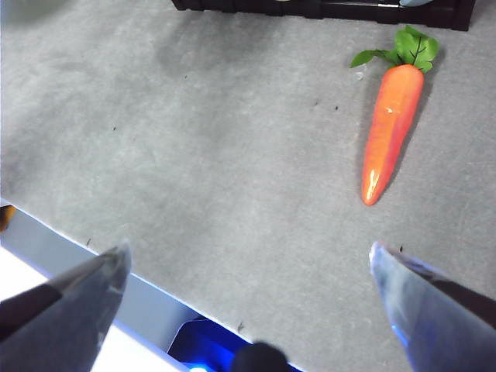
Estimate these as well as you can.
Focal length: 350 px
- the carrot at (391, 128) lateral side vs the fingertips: Right
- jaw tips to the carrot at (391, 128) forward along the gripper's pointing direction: 20.8 centimeters
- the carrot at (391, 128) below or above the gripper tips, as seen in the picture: Above
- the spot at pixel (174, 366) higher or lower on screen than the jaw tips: Lower
